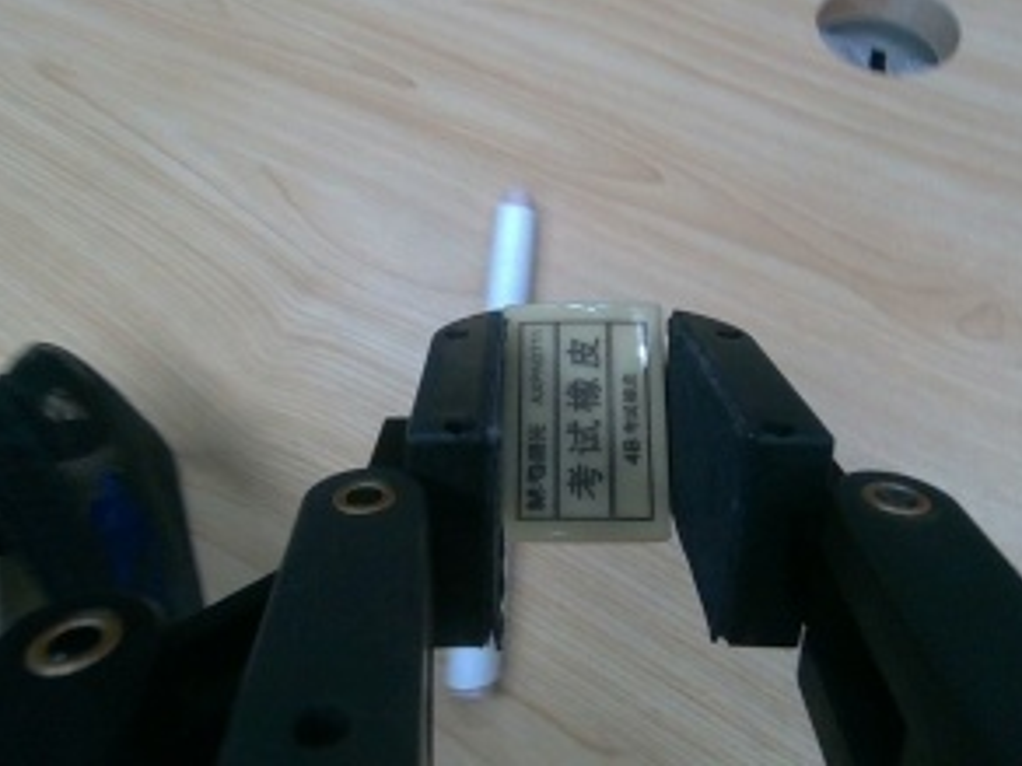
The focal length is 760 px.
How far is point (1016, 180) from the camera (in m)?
0.24
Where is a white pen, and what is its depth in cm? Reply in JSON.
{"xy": [477, 680], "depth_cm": 17.4}
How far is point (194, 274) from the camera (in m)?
0.25
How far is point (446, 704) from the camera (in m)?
0.18
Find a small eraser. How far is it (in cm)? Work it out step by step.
Location: (586, 484)
Edge pixels: (586, 302), (586, 540)
Span in pixels = 540 - 302 = 238 px
Real span ~ 3.2 cm
Distance from the camera = focal length * real span / span in pixels = 760 * 3.2 / 238 = 10.2 cm
